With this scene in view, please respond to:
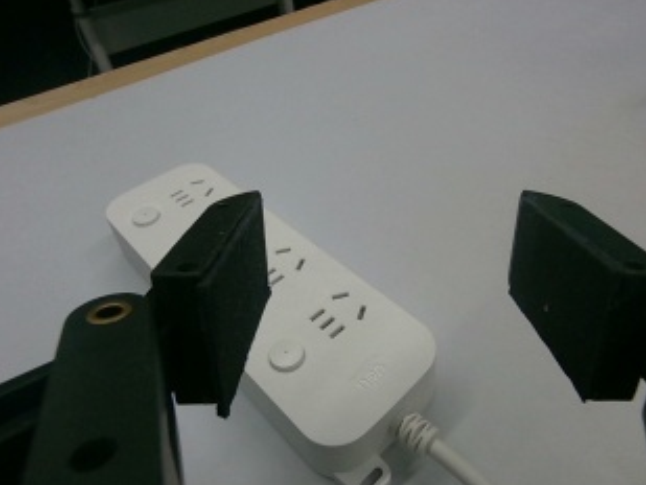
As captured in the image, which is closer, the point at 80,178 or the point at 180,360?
the point at 180,360

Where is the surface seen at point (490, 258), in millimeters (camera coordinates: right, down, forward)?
(98, 9, 258)

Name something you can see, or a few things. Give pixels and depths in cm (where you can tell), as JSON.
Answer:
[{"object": "white cable", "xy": [450, 458]}, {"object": "white power strip", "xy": [335, 348], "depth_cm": 19.2}]

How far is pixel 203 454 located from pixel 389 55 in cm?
42.5

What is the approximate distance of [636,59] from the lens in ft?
1.401

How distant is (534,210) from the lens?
9.7 centimetres

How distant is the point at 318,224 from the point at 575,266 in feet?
0.710

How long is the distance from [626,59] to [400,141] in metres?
0.273

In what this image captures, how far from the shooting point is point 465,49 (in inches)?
18.83

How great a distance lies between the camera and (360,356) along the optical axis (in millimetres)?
188

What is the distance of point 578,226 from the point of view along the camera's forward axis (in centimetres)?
8.6

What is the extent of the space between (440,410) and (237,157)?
24.1 centimetres

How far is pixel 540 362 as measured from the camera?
208 millimetres

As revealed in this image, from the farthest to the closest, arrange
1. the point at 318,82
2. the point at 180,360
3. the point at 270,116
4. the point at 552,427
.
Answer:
the point at 318,82 > the point at 270,116 > the point at 552,427 > the point at 180,360

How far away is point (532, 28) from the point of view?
0.510 metres

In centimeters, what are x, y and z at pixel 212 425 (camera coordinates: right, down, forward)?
(-4.8, 8.1, 20.4)

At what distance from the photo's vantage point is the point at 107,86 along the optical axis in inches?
18.65

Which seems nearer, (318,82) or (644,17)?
(318,82)
